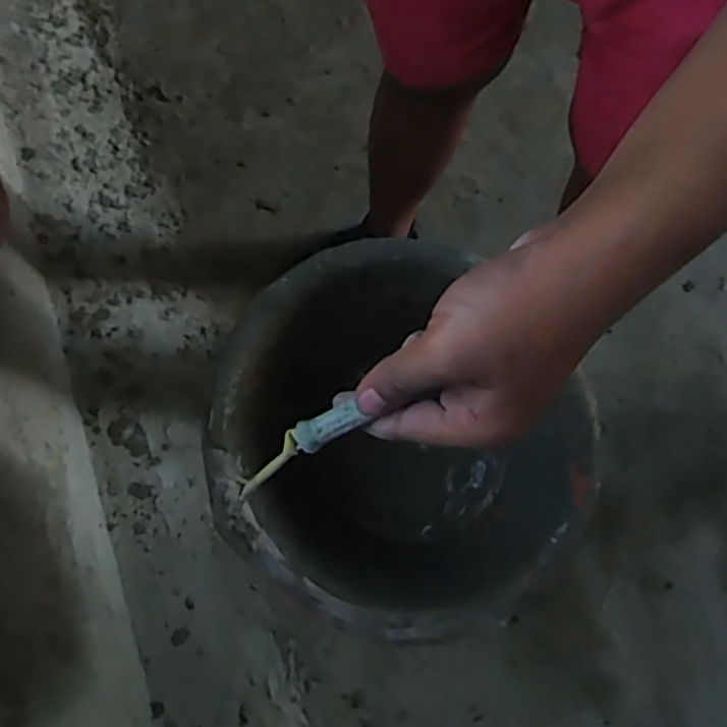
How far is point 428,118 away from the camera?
0.87 metres

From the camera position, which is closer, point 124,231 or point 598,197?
point 598,197

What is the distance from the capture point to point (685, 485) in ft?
3.62

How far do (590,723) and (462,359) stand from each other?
3.128ft

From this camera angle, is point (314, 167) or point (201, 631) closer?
point (201, 631)

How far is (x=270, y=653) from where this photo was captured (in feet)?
3.40

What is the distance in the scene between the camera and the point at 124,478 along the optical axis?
1.05 meters

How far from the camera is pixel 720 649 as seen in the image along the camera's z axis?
104.3 cm

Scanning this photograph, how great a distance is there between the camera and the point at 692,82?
11.13 inches

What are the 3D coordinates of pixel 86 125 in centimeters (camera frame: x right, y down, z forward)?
(-48.5, -41.6, 122.2)

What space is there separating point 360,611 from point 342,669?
61.3cm

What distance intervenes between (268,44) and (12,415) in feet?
2.78

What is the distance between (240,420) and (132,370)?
62.1 centimetres

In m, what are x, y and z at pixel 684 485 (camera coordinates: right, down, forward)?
(0.508, 0.192, 1.105)

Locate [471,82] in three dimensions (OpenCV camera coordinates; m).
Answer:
(0.123, -0.317, 0.790)

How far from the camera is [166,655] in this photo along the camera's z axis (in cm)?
98.0

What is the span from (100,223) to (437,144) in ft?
1.99

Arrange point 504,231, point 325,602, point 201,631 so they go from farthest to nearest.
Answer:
point 504,231
point 201,631
point 325,602

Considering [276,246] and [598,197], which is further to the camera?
[276,246]

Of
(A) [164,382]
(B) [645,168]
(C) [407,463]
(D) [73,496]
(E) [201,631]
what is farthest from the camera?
(A) [164,382]

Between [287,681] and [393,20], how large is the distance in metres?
0.89

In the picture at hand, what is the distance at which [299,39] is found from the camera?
130.3 cm

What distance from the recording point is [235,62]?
1281mm
